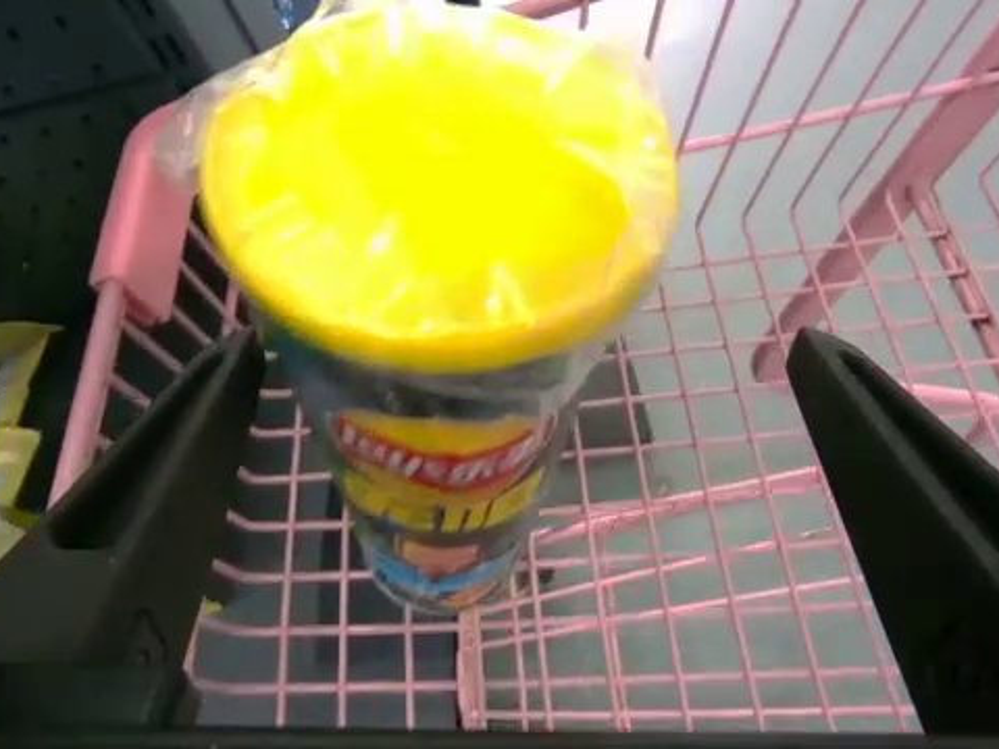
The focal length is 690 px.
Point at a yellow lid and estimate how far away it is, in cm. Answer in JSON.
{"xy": [438, 173], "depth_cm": 10.0}
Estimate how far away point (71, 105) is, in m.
0.346
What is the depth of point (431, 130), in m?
0.104
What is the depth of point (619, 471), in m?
0.931
